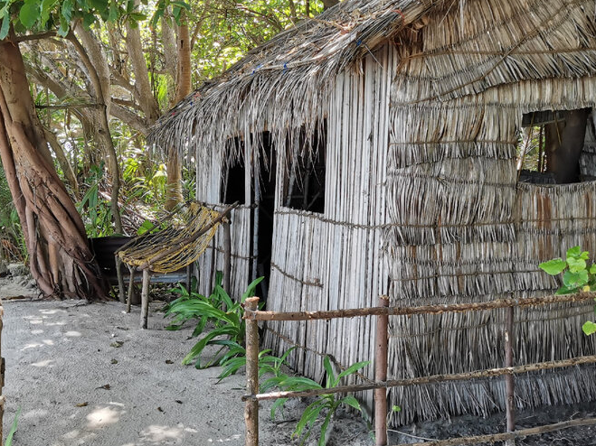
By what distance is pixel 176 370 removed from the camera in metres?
5.24

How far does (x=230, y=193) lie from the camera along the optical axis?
22.4 feet

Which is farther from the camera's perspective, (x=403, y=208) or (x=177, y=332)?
(x=177, y=332)

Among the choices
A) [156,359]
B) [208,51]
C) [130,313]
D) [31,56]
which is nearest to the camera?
[156,359]

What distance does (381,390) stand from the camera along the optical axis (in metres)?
3.36

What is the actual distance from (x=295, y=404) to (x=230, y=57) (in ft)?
29.3

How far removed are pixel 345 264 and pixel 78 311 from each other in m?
3.41

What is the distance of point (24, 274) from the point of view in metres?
8.37

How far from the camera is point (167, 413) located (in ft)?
14.8

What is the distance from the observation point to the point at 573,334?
4432mm

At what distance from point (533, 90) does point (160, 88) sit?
312 inches

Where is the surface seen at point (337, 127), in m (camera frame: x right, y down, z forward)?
(0.25, -0.61, 4.50)

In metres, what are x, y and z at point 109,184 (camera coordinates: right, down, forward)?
(-2.78, -0.57, 10.21)

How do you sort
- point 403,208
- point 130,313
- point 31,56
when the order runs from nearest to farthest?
point 403,208 < point 130,313 < point 31,56

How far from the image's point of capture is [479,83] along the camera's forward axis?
403cm

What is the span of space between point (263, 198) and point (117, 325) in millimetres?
1807

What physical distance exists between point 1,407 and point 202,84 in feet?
15.2

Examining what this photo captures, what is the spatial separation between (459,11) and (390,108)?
647mm

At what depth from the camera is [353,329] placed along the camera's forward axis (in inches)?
170

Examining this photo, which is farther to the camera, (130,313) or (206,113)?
(130,313)

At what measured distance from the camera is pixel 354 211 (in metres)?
4.30

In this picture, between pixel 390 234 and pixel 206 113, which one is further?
pixel 206 113

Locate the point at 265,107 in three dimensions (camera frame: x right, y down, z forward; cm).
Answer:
(-22, -76, 461)
